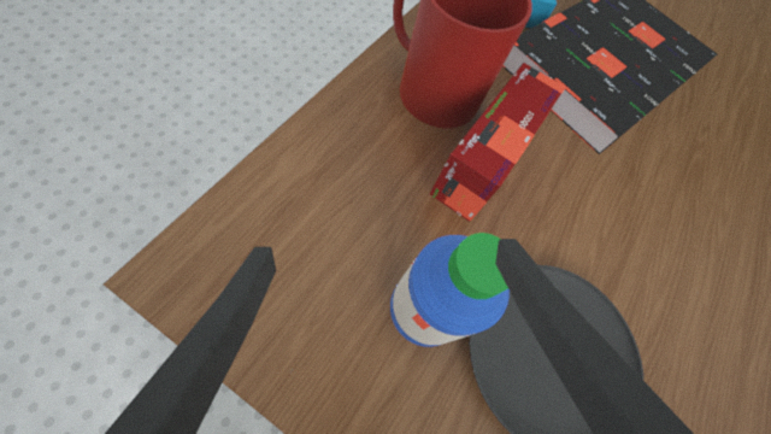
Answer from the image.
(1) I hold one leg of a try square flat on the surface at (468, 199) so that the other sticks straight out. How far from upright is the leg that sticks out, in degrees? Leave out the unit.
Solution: 90
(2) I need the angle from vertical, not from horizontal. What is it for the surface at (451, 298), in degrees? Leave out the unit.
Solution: 33
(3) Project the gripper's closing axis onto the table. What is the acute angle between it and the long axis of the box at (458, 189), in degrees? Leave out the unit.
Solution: 53
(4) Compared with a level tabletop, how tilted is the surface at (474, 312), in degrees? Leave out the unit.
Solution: 57
